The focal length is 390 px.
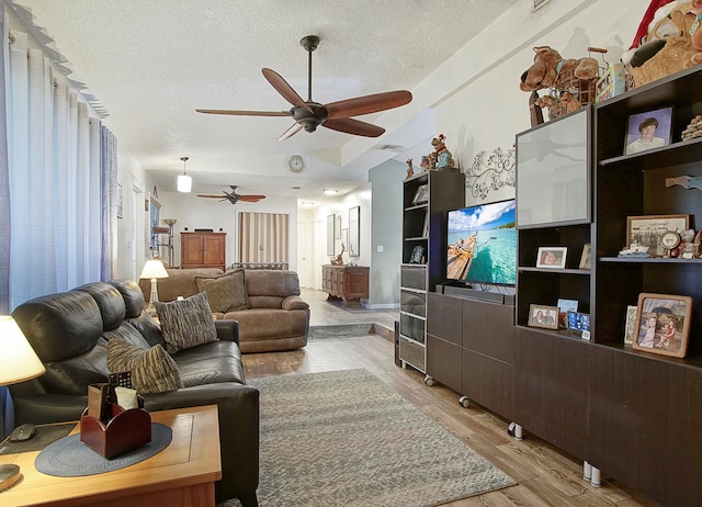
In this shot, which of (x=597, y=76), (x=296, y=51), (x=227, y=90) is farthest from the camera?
(x=227, y=90)

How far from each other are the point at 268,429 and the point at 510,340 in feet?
5.53

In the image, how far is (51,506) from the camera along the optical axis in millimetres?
1059

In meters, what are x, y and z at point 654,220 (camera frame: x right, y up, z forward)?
(1.45, 0.16, 1.88)

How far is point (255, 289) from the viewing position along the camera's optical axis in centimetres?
529

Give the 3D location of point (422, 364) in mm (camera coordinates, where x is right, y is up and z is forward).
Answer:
(662, -1026, 3639)

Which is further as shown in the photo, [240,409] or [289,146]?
[289,146]

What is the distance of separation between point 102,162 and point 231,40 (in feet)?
6.11

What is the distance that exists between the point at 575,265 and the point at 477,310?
0.73m

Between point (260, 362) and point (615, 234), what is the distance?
359 cm

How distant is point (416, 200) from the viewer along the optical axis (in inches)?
154

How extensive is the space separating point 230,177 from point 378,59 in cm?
453

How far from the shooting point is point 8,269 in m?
1.88

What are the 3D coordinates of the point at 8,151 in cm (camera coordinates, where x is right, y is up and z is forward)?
(-180, 53, 208)

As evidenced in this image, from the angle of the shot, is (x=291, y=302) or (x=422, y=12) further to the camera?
(x=291, y=302)

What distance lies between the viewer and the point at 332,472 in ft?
6.89

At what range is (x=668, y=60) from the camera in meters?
1.69

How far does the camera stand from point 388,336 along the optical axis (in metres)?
5.36

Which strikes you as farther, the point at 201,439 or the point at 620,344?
the point at 620,344

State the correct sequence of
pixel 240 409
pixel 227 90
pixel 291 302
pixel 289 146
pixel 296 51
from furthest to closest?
1. pixel 289 146
2. pixel 291 302
3. pixel 227 90
4. pixel 296 51
5. pixel 240 409

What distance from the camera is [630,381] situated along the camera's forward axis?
1.78 meters

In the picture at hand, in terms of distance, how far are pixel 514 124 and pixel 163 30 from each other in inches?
105

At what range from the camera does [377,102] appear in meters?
2.91
